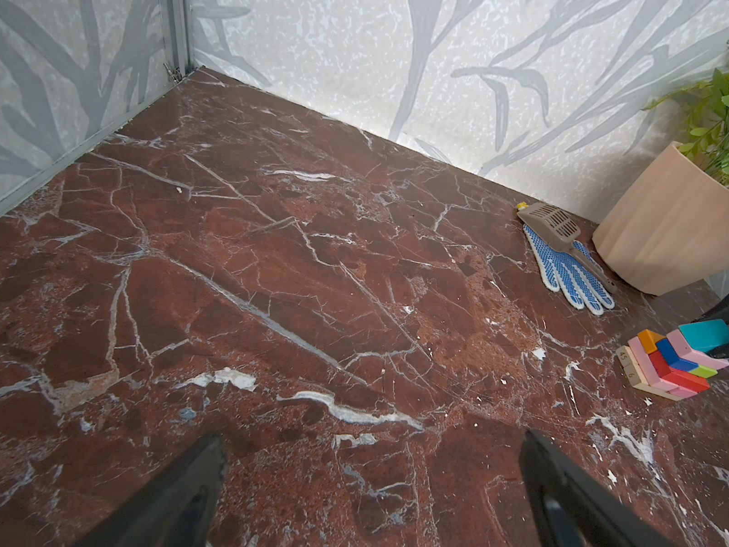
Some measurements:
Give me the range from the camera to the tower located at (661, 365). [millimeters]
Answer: Roughly 366 mm from the viewpoint.
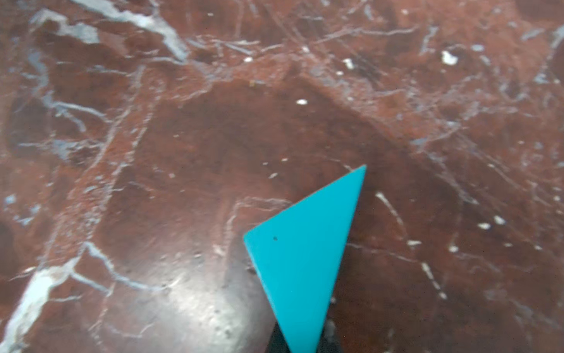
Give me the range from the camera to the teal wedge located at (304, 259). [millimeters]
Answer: Roughly 86 mm from the viewpoint.
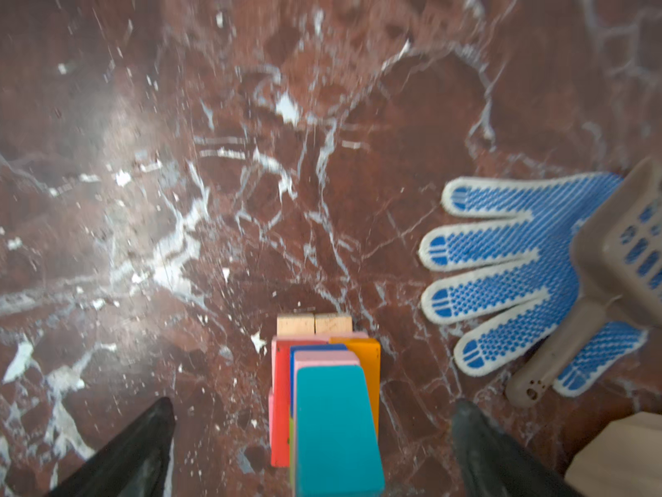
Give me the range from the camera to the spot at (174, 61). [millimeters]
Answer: Roughly 193 mm from the viewpoint.
